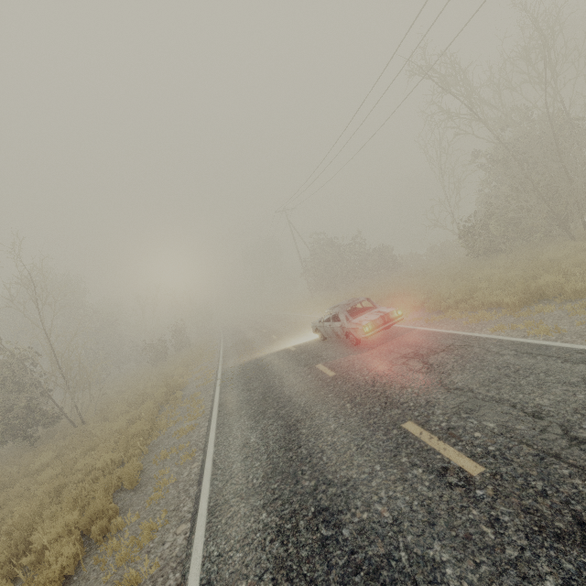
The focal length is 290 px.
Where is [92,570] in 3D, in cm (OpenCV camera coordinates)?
(-325, 451, 475)

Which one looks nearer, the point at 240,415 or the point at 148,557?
the point at 148,557

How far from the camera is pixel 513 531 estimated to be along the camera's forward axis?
2.73 m

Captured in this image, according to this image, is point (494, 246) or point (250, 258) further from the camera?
point (250, 258)

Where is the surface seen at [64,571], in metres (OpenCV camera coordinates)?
(-3.73, 4.56, 4.79)

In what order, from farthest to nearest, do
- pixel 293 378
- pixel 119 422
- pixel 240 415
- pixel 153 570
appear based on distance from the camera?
1. pixel 119 422
2. pixel 293 378
3. pixel 240 415
4. pixel 153 570

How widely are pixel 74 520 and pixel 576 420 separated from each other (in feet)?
28.2

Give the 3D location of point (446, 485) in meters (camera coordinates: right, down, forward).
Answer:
(1.82, 2.29, 3.48)

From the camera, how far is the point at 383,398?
6.00 metres

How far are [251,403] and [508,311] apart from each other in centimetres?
809

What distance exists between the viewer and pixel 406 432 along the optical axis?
4.69 metres

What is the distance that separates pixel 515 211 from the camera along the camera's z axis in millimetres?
16641

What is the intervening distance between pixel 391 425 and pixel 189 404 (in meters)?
9.10

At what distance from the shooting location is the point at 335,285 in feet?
111

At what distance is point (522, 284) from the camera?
8961 mm

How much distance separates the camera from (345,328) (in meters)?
10.4

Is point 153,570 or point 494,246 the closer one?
point 153,570

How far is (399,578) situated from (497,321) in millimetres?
7695

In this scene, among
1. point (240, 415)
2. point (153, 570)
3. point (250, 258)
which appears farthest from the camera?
point (250, 258)

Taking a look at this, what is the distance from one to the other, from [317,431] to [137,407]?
12.2 metres

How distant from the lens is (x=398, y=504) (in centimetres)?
349

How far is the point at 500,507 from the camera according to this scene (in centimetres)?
299
